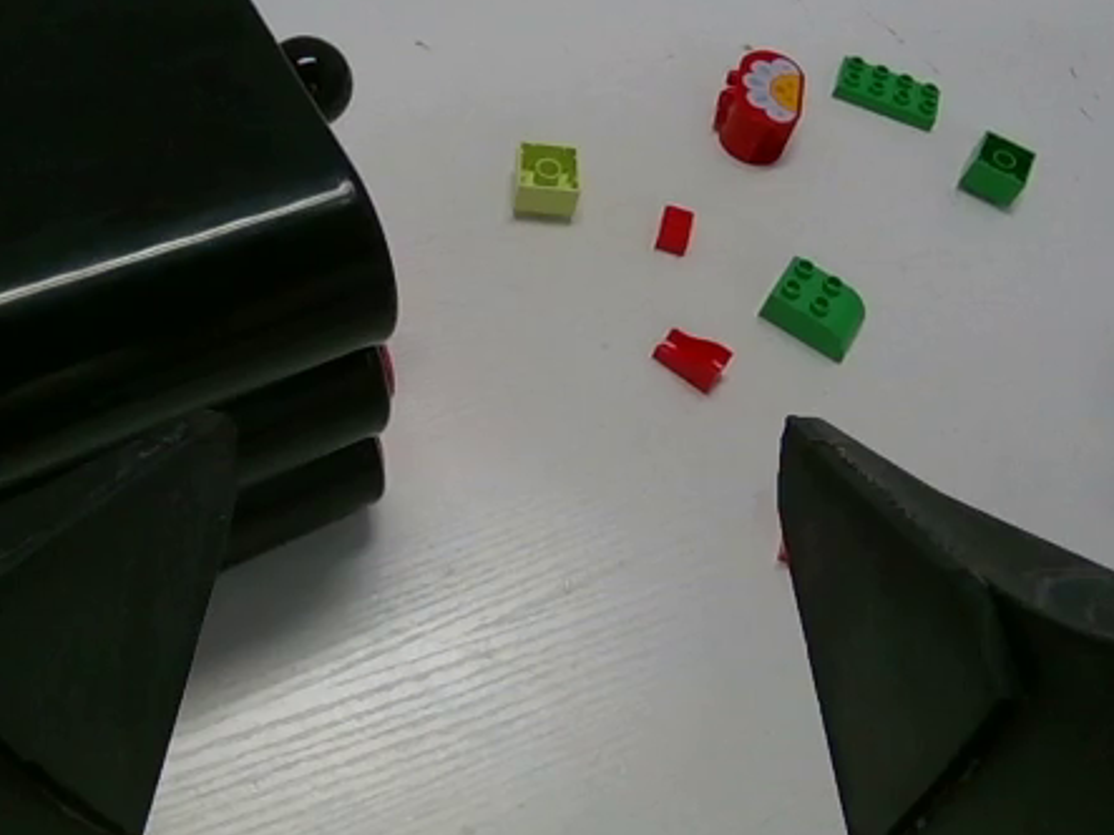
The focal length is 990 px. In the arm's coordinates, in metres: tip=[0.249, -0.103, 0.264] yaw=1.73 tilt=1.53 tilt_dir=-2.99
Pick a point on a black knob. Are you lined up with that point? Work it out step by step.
Black knob: at (330, 76)
Spot straight below the gripper: (401, 799)
Error right in the image ≈ -0.049 m
Error up in the image ≈ 0.185 m
Image right, in the arm's axes = (cos(yaw), sin(yaw)) = (cos(1.73), sin(1.73)) = (-0.159, 0.987)
Image up, in the arm's axes = (-sin(yaw), cos(yaw)) = (-0.987, -0.159)
Move = error right · image right + error up · image up = -0.049 · (-0.159, 0.987) + 0.185 · (-0.987, -0.159) = (-0.175, -0.078) m
Target = tip + move = (0.249, -0.103) + (-0.175, -0.078) = (0.074, -0.181) m
Length of the move = √((-0.175)² + (-0.078)²) = 0.192 m
Lined up (within 0.02 m)? 0.192 ≥ 0.02, so no
